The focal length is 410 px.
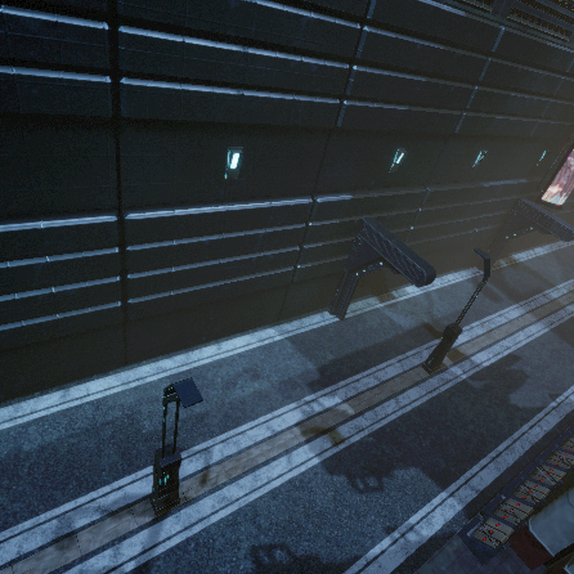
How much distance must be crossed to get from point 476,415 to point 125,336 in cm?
1328

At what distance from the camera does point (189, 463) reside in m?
12.2

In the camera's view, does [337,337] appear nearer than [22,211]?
No

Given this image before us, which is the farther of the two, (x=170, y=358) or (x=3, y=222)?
(x=170, y=358)

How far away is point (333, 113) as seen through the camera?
11886 millimetres

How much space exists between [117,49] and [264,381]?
34.9 ft

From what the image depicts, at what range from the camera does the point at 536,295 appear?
940 inches

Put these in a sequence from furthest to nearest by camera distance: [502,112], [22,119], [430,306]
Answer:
[430,306] > [502,112] > [22,119]

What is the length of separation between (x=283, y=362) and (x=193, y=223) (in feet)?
21.8

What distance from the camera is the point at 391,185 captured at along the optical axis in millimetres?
15723

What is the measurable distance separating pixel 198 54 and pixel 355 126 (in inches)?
209

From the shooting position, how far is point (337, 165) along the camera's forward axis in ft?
44.4

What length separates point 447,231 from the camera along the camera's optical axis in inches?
786

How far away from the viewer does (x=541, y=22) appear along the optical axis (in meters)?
14.8

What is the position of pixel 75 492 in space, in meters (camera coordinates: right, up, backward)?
(-5.37, -5.29, -11.10)

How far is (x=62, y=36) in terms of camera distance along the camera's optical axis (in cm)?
782

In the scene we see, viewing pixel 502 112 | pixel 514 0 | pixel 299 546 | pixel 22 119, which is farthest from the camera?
pixel 502 112

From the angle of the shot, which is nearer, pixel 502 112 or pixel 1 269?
pixel 1 269

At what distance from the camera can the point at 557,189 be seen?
24.7 metres

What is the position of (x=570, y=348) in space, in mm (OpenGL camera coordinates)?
(15096, -3259, -20402)

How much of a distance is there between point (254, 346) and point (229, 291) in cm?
291

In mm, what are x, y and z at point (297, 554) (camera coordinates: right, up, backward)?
(332, -7063, -10780)

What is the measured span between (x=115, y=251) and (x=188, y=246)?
195 centimetres
